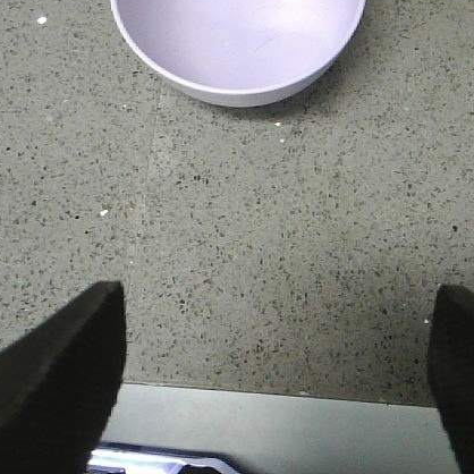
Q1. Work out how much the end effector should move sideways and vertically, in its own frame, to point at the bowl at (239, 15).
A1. left 0.023m, up 0.044m

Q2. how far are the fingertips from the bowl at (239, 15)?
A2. 0.261m

